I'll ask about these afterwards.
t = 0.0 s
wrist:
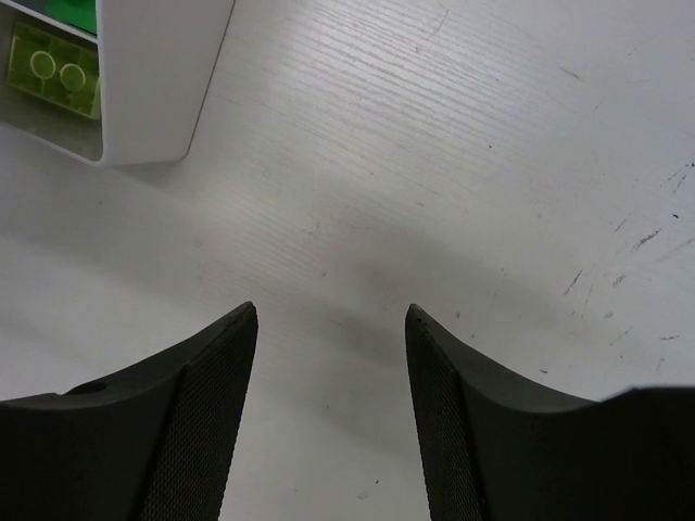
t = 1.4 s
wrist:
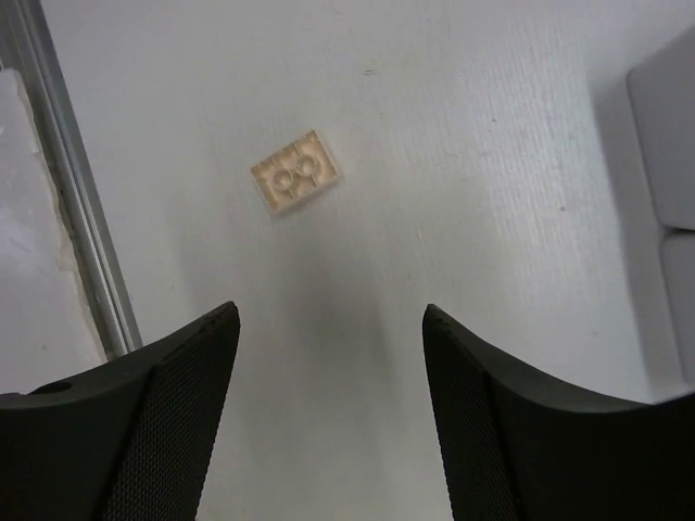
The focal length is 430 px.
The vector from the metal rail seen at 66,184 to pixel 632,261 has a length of 371 mm.
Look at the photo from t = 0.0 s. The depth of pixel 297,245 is 250 mm.
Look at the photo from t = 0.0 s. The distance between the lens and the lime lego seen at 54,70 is 215 mm.
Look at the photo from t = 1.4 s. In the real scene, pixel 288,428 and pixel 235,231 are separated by 141 mm, point to point.
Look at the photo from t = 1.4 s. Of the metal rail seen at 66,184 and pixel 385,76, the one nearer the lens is pixel 385,76.
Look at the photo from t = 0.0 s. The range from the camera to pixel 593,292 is 238 mm.
